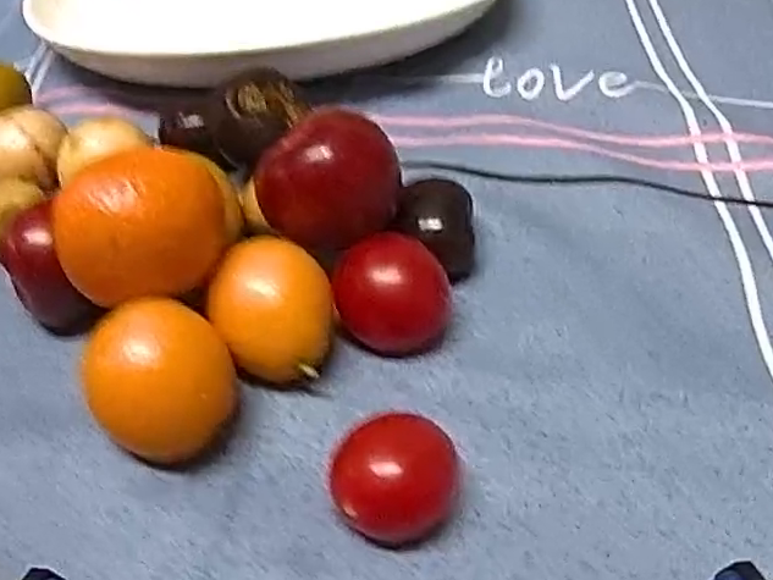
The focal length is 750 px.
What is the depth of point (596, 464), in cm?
18.4
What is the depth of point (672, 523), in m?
0.171
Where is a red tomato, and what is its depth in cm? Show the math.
Pixel: (393, 479)
Edges: (348, 431), (444, 527)
Apparent span = √((444 - 348)² + (527 - 431)²) = 136 px
Actual span ≈ 3.0 cm
Depth = focal length · actual span / apparent span = 750 · 3.0 / 136 = 16.5 cm
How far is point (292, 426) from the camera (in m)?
0.193
